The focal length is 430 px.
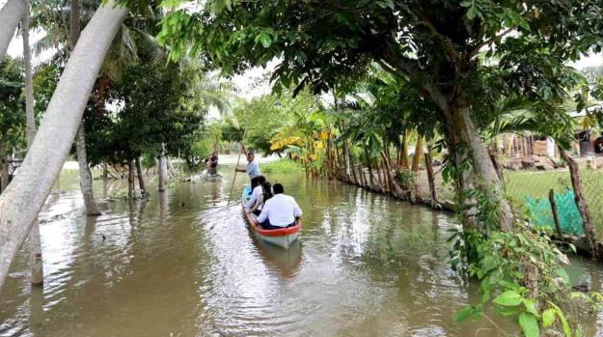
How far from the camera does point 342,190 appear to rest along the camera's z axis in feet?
63.9

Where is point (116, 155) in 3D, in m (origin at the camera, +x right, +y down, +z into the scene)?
(-6.68, -0.45, 14.96)

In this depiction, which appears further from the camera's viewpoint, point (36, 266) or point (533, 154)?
point (533, 154)

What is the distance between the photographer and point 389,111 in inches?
241

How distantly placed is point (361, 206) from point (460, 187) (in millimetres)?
9329

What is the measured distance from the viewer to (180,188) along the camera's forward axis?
71.2ft

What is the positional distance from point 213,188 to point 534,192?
14789 millimetres

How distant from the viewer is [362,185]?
1948 centimetres

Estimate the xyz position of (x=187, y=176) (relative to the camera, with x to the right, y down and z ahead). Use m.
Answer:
(-7.86, 0.53, 28.91)

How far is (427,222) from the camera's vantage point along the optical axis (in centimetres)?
1128

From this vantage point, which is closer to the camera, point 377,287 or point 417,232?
point 377,287

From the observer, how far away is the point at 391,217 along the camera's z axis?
12251 millimetres

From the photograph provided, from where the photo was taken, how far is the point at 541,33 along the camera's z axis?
14.8 feet

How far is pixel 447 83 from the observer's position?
473cm

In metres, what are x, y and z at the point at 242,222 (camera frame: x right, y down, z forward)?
(-1.70, 1.55, 12.12)

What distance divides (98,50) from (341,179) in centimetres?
1994

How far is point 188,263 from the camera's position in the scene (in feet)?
26.3

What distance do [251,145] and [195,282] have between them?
33937 mm

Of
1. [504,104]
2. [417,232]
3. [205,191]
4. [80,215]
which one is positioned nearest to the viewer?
[504,104]

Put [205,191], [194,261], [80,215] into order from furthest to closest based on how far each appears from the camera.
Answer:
[205,191] > [80,215] > [194,261]

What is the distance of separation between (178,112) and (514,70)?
1209 centimetres

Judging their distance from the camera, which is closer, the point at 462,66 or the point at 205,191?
the point at 462,66

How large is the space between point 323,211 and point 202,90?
39.0 ft
